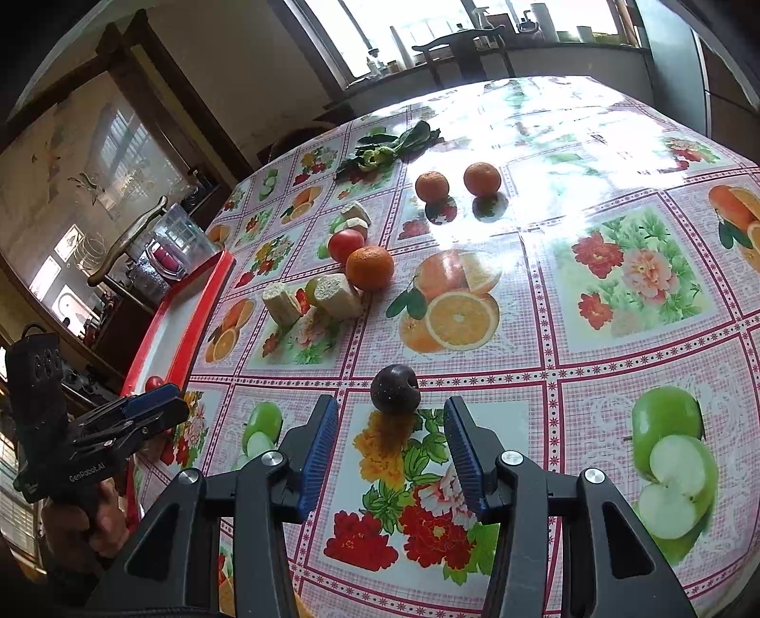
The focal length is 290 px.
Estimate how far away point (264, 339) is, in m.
0.257
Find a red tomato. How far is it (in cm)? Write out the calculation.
Location: (346, 241)
Endpoints: (331, 257), (356, 231)
Apparent size = √((356 - 331)² + (257 - 231)²) = 36 px
Physical size ≈ 3.3 cm
Distance from the camera = focal length · physical size / apparent size = 290 · 3.3 / 36 = 26.6 cm
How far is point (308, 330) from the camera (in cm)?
23.5
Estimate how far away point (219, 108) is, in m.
1.258
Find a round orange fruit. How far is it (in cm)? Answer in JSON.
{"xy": [431, 187], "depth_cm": 25.5}
